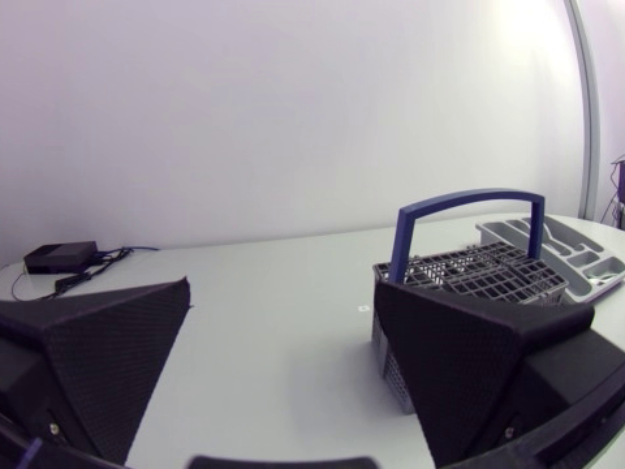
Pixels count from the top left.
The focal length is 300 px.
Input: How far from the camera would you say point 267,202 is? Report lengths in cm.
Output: 78.1 cm
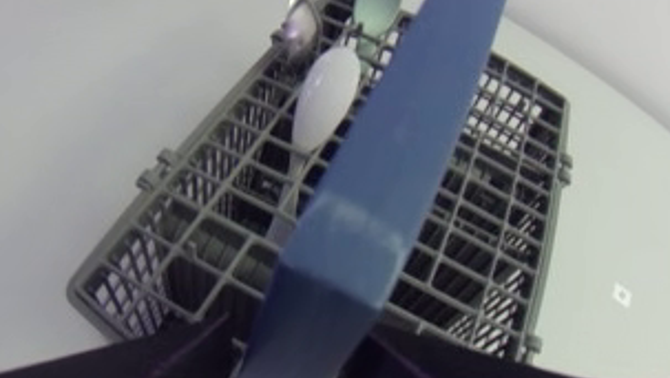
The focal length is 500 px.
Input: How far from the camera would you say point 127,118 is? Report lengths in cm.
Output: 33.5 cm
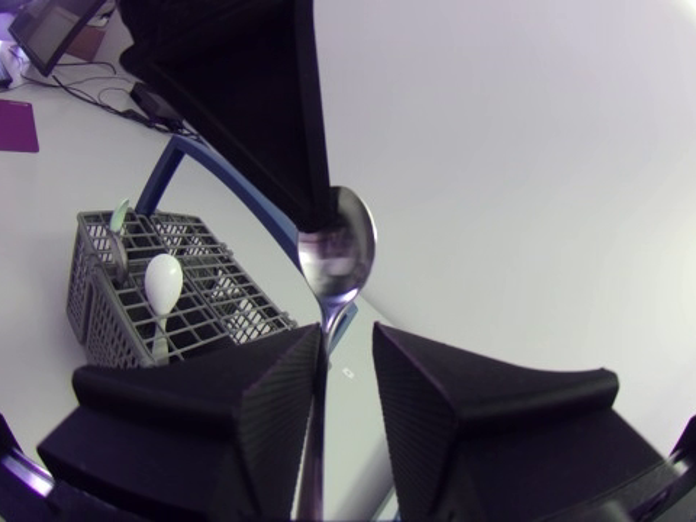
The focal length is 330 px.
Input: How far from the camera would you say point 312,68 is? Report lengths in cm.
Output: 7.3 cm
